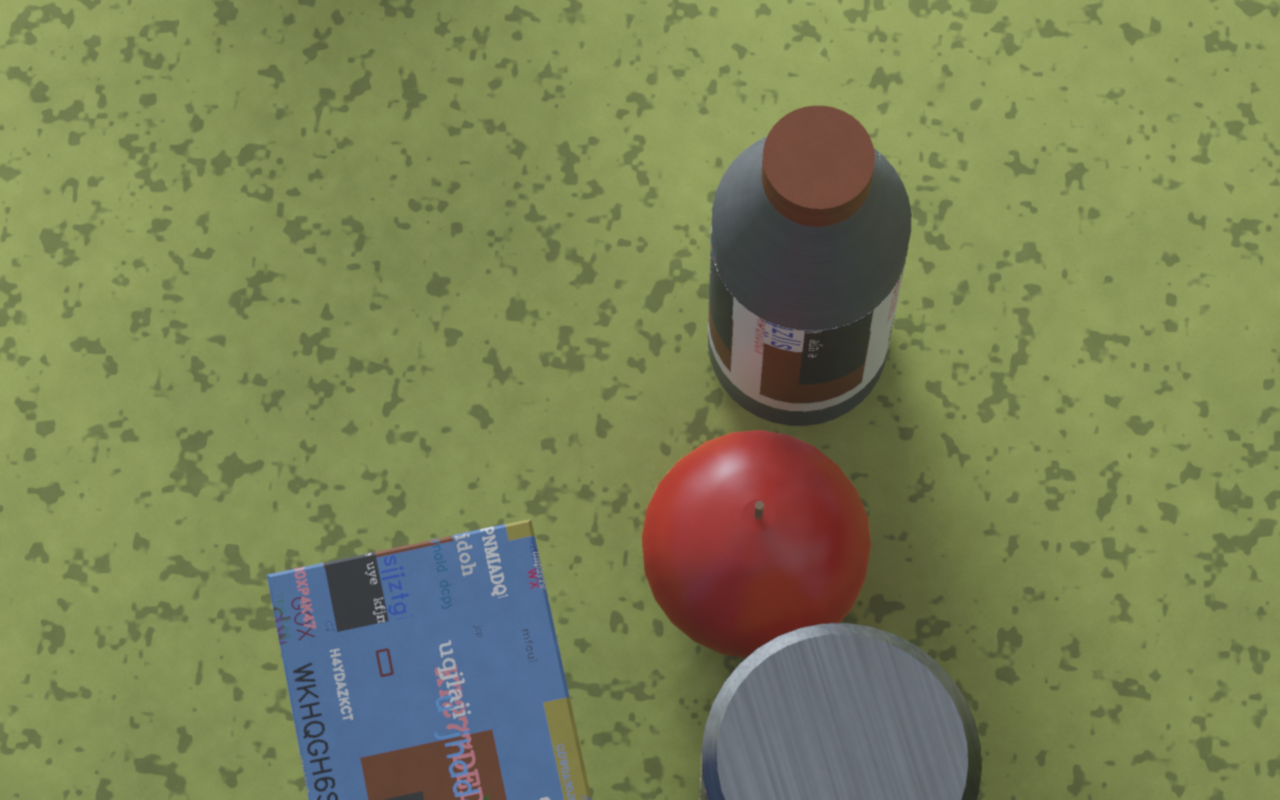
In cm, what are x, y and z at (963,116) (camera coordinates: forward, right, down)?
(98.6, 10.3, -9.1)

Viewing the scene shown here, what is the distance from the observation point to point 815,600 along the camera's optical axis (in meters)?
0.884

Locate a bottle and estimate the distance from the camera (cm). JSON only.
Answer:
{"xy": [806, 268], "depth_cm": 84.5}

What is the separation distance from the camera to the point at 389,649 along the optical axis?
0.633 m

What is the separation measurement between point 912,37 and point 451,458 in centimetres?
20.4

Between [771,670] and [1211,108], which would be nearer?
[771,670]

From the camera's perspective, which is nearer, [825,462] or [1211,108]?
[825,462]

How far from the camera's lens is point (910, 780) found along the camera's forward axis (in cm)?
80.7

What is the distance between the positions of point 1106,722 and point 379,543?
227 millimetres

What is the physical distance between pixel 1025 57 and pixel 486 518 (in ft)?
0.755

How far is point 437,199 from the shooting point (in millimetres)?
979

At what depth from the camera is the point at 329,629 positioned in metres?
0.634

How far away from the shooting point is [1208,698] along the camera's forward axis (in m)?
0.925

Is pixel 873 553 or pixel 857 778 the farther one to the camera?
pixel 873 553

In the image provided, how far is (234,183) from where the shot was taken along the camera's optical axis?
0.981 metres

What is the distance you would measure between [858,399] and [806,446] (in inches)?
2.10

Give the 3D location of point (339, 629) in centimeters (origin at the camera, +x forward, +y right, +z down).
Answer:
(63.4, -6.2, 4.7)

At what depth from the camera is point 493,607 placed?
63.6cm
